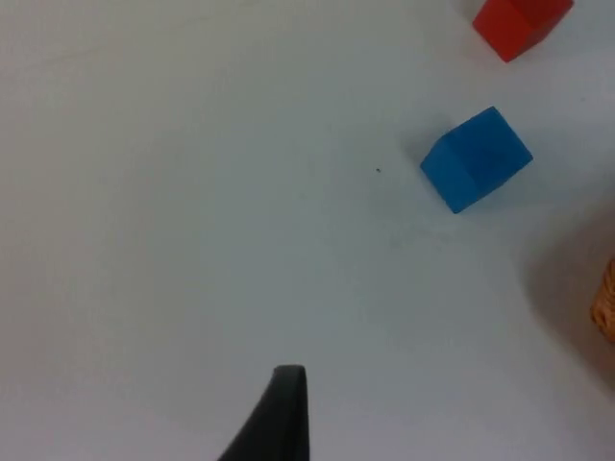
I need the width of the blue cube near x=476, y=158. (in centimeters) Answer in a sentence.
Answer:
Edge to edge, the blue cube near x=476, y=158 spans 6.9 centimeters.
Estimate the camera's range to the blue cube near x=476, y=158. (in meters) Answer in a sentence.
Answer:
The blue cube near x=476, y=158 is at a depth of 0.418 meters.
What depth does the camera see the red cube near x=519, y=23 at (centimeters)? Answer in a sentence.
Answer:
Relative to the camera, the red cube near x=519, y=23 sits at a depth of 48.1 centimeters.
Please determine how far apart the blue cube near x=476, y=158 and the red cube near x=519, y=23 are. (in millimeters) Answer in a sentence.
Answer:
The distance separating the blue cube near x=476, y=158 and the red cube near x=519, y=23 is roughly 143 millimeters.
